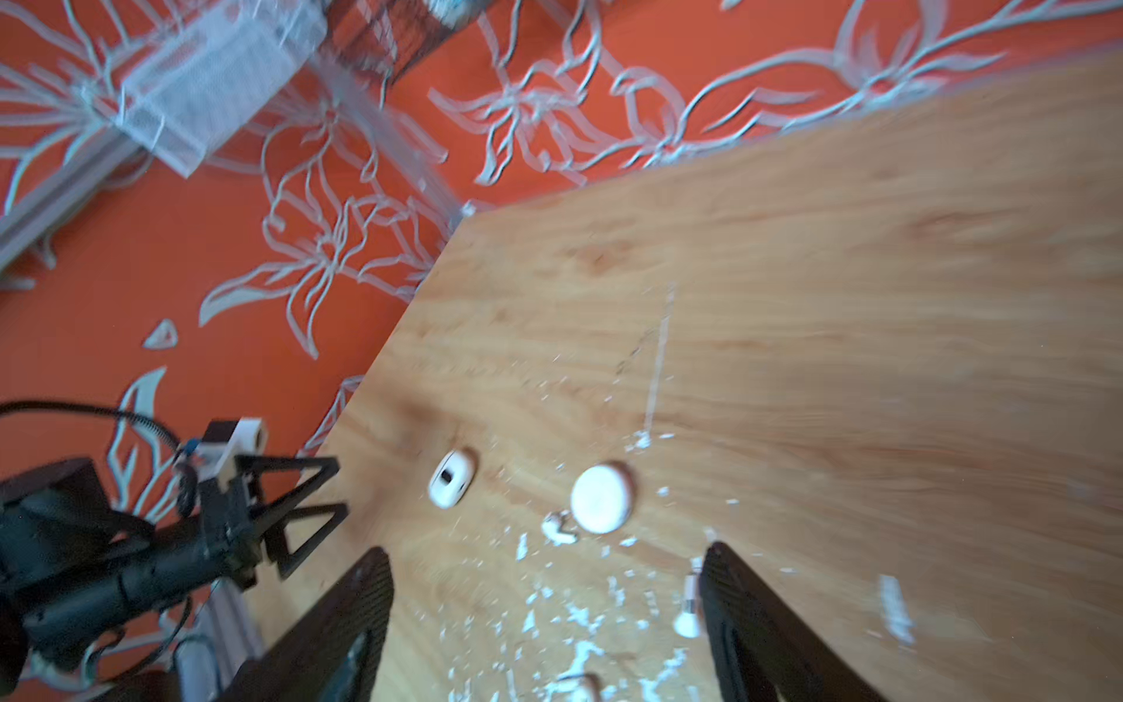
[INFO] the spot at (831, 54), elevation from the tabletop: 4.4 centimeters
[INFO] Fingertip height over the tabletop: 21.7 centimeters
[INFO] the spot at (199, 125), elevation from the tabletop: 36.9 centimeters
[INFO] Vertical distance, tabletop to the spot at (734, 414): 0.0 centimeters
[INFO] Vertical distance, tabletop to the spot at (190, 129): 37.1 centimeters
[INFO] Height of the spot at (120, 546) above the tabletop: 21.1 centimeters
